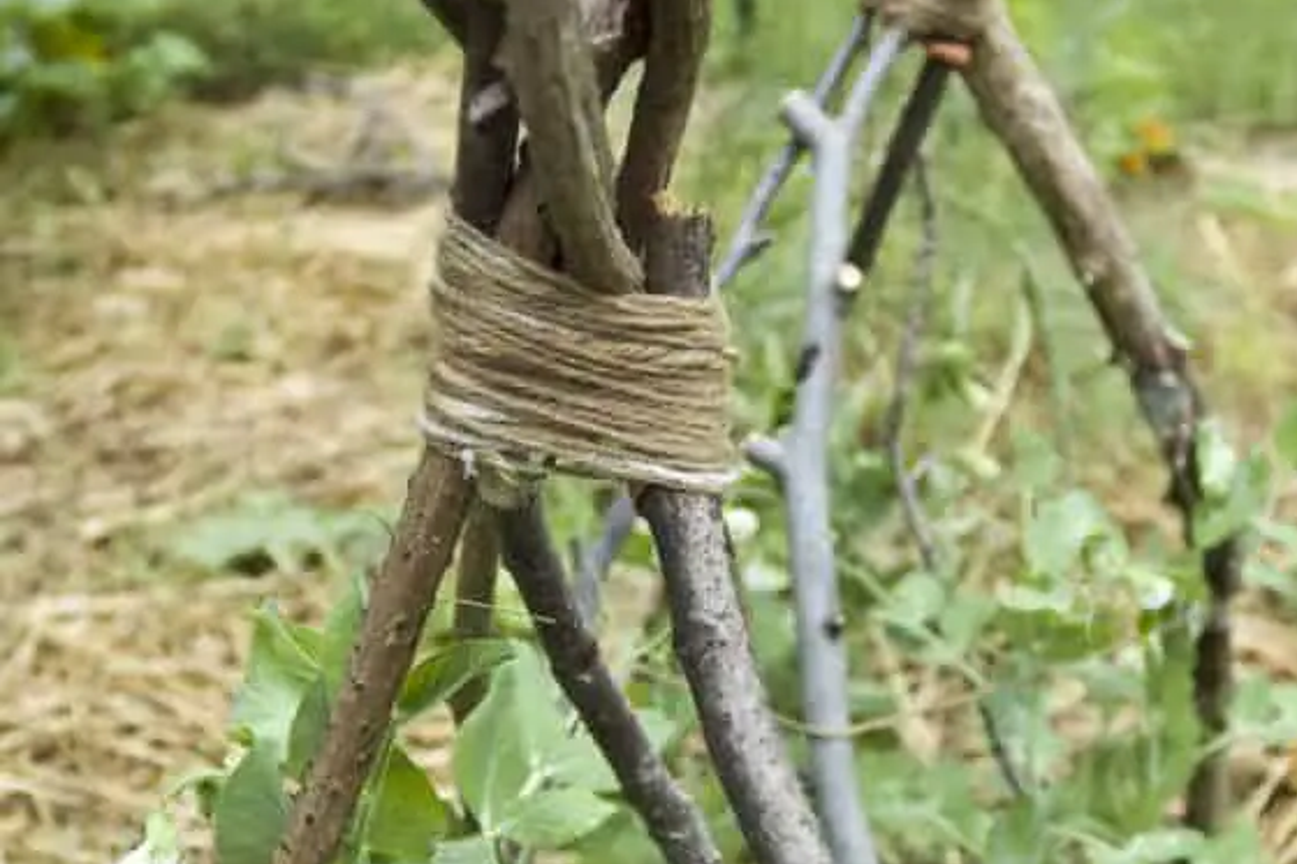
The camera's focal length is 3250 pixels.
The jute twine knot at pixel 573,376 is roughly 9.4 cm across.
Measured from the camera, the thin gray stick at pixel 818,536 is 128.1 cm away.
